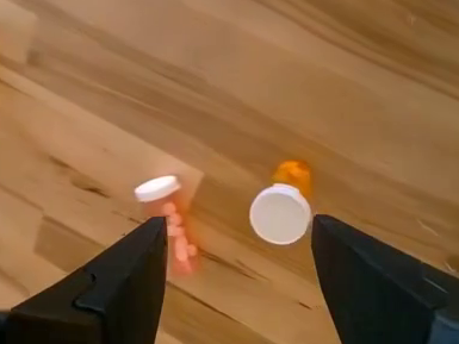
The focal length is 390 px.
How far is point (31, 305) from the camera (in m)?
0.061
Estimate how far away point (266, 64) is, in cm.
21.8
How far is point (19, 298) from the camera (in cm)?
33.1
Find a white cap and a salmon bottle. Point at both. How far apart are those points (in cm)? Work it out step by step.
White cap: at (279, 211), depth: about 17.4 cm
Salmon bottle: at (157, 192), depth: about 23.9 cm
Offset across the image: about 6.3 cm
Depth offset = 23.9 - 17.4 = 6.5 cm
Total distance = sqrt(offset across the image^2 + depth offset^2) = sqrt(6.3^2 + 6.5^2) = 9.1 cm
